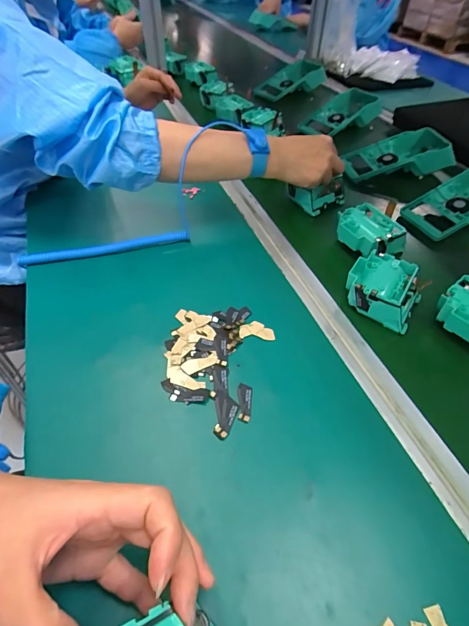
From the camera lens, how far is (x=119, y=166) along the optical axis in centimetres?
39.8

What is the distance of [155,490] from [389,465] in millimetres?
202

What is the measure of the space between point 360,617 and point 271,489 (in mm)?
93

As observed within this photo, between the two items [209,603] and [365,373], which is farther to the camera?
[365,373]

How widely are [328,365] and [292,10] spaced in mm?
2061

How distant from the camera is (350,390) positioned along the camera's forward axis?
342 mm

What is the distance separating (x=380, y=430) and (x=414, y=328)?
6.01 inches

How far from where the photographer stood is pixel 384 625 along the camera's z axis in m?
0.229

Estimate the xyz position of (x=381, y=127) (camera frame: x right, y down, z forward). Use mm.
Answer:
(337, -425, 817)

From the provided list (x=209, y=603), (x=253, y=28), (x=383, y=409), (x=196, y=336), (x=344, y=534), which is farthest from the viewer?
(x=253, y=28)

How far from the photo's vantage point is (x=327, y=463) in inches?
11.58

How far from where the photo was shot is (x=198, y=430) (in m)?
0.314

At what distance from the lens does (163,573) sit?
17.4 centimetres

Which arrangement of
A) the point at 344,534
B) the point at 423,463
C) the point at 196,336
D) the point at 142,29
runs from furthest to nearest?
the point at 142,29 → the point at 196,336 → the point at 423,463 → the point at 344,534

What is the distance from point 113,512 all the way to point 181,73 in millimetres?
1146

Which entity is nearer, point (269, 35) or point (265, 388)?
point (265, 388)

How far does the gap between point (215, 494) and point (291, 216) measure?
449 millimetres

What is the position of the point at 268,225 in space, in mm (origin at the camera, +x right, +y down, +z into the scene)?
(51, -130, 530)

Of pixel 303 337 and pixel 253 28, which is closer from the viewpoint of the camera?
pixel 303 337

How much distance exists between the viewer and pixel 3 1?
361 mm

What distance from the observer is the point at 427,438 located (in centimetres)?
31.3

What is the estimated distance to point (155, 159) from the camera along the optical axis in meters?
0.415

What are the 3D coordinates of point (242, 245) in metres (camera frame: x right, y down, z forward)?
(0.012, -0.091, 0.486)
